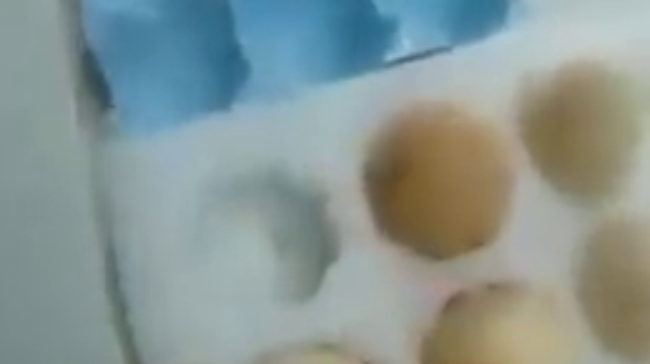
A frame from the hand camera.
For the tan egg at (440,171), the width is 4.1 cm.
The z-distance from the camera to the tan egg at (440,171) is 13.2 cm.
